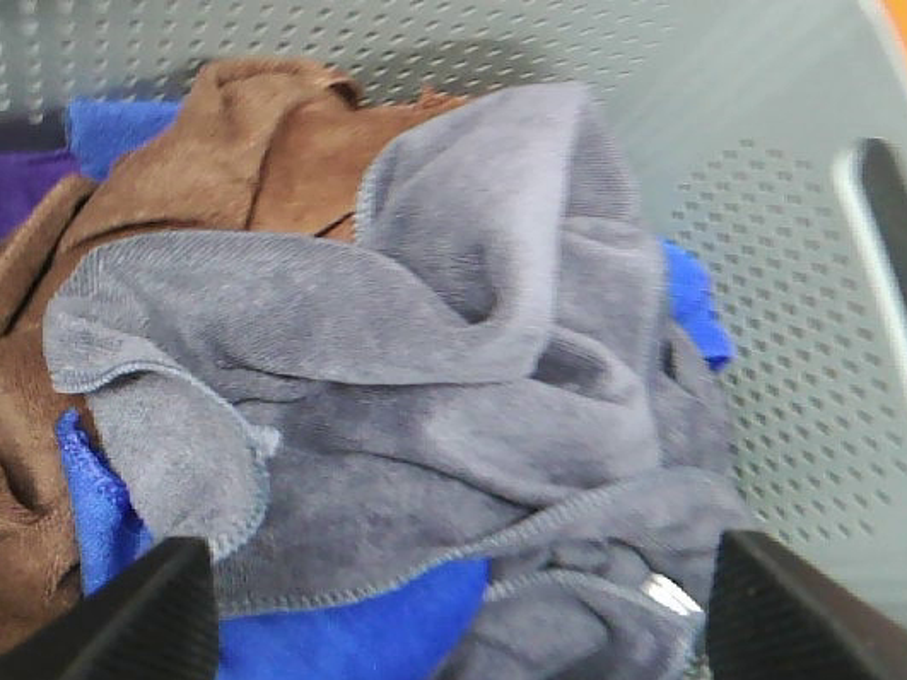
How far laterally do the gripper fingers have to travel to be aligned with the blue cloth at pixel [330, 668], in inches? Left 1.5 inches
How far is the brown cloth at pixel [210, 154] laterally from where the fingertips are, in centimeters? Left 8.0 centimeters
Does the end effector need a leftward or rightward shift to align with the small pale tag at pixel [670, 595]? Right
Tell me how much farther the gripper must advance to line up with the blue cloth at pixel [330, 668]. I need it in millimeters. Roughly 106 millimeters
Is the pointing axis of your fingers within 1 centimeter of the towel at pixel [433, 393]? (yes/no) No
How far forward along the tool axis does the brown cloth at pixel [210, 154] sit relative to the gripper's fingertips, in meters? Roughly 0.187 meters
